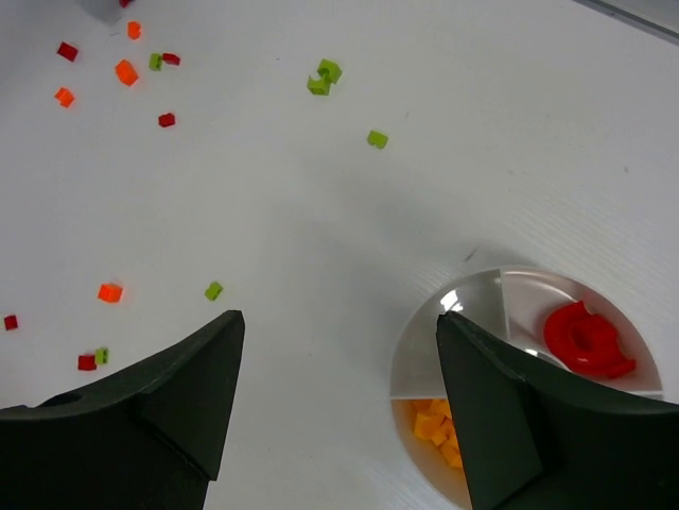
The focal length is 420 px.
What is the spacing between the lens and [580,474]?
62 millimetres

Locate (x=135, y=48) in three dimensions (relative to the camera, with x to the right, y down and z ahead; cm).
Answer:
(-23.6, -23.6, 46.0)

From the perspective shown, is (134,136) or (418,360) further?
(134,136)

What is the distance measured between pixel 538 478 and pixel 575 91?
1.099 ft

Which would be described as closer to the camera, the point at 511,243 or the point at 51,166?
the point at 511,243

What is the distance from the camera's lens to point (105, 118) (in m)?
0.465

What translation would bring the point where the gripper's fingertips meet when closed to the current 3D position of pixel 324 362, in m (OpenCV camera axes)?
(-0.018, 0.069, 0.219)

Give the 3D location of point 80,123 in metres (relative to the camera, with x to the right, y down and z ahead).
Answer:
(-0.308, -0.157, 0.476)

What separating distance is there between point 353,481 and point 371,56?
37.3cm

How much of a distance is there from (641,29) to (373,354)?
327 mm

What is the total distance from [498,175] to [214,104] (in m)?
0.285

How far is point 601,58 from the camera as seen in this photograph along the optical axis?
32.0cm

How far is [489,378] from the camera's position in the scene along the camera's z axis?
0.098 meters

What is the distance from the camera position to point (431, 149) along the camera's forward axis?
1.161 feet

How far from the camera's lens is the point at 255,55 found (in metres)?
0.413

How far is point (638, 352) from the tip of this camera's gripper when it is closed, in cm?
19.3

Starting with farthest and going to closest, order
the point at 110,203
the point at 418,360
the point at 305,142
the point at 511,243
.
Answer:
the point at 110,203 → the point at 305,142 → the point at 511,243 → the point at 418,360

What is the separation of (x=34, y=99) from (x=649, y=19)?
636mm

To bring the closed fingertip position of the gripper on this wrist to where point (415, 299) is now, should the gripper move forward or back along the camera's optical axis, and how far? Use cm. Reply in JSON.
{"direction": "forward", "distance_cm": 20.0}

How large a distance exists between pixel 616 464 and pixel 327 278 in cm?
32.2

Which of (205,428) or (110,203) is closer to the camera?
(205,428)

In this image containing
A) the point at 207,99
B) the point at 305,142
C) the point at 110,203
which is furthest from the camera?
the point at 110,203

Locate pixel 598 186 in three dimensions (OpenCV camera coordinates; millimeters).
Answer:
(191, -56, 314)

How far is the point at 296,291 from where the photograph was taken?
0.381 metres

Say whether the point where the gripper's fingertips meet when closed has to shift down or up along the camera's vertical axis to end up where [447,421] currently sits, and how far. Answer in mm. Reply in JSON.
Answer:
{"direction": "down", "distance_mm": 89}

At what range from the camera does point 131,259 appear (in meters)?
0.439

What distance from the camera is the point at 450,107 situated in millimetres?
352
